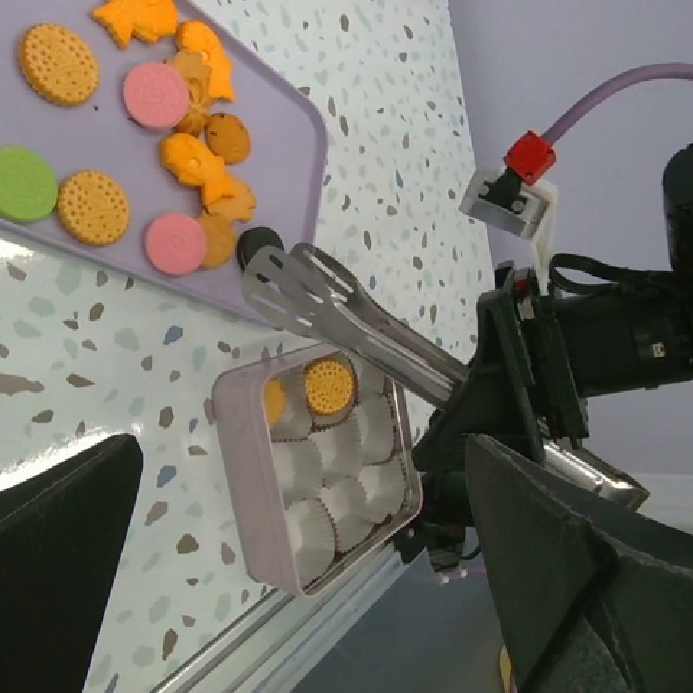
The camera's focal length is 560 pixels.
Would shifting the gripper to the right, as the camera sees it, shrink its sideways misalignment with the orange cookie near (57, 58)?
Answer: no
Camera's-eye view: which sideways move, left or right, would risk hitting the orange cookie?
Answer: left
